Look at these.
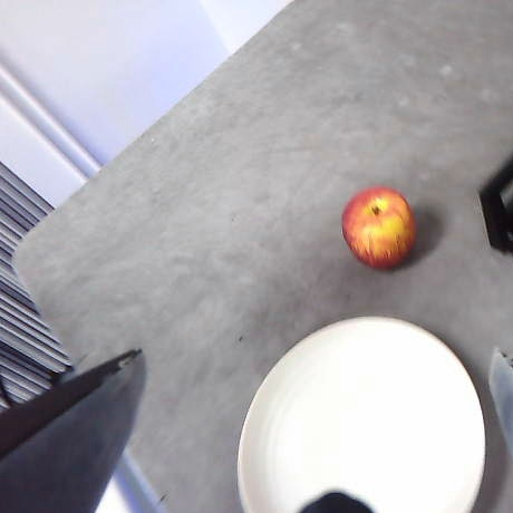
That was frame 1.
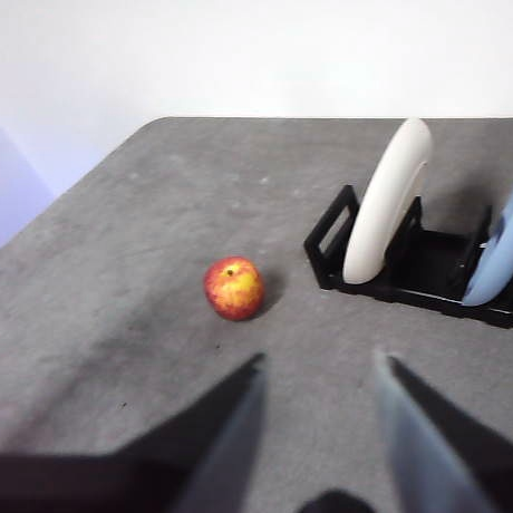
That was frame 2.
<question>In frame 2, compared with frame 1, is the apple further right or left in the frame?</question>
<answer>left</answer>
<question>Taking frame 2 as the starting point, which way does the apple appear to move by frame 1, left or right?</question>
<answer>right</answer>
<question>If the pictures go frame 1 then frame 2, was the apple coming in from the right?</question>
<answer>yes</answer>
